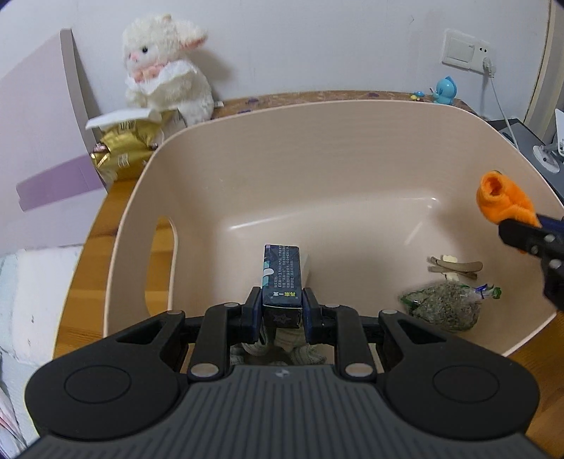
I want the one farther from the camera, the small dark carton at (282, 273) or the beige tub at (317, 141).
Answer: beige tub
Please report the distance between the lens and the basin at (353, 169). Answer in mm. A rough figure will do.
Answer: 248
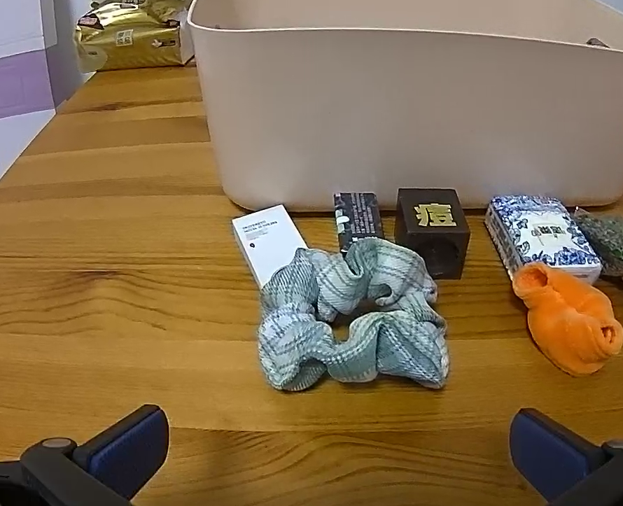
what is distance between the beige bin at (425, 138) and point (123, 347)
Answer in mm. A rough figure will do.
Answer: 186
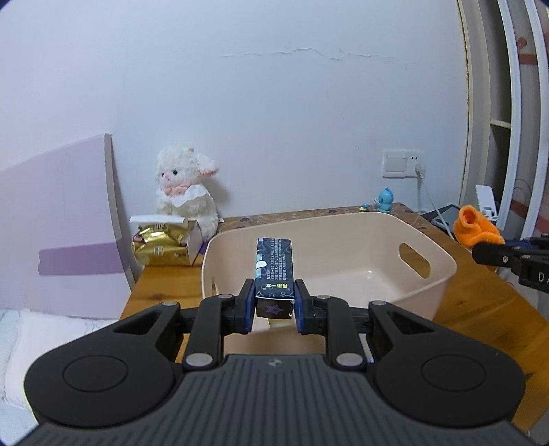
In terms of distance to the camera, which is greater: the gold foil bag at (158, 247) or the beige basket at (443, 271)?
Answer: gold foil bag
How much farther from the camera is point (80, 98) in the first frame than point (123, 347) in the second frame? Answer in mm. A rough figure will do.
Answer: 142
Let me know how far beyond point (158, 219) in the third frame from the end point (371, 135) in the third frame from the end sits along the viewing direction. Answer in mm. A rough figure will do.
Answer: 52
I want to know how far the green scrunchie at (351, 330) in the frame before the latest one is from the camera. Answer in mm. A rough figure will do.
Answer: 203
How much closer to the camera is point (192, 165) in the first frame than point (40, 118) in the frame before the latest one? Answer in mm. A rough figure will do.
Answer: 477
